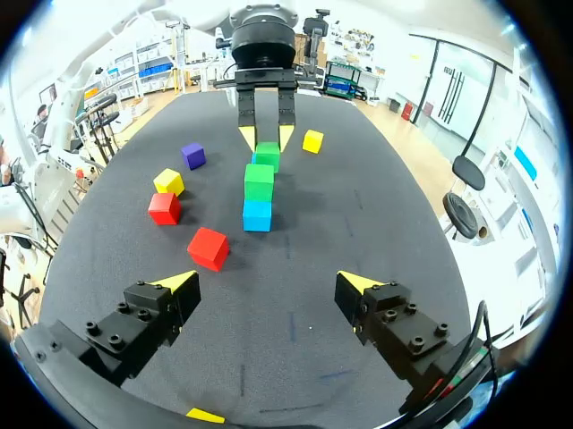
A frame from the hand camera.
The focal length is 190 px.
true distance pixel (285, 305) to pixel (406, 119)	483.9 cm
true distance pixel (430, 212) to pixel (169, 91)	435.8 cm
true distance pixel (267, 278) to pixel (345, 219)	13.0 cm
camera-to-pixel (169, 91) distance	292.2 cm
pixel (267, 278) distance from lens	18.3 cm
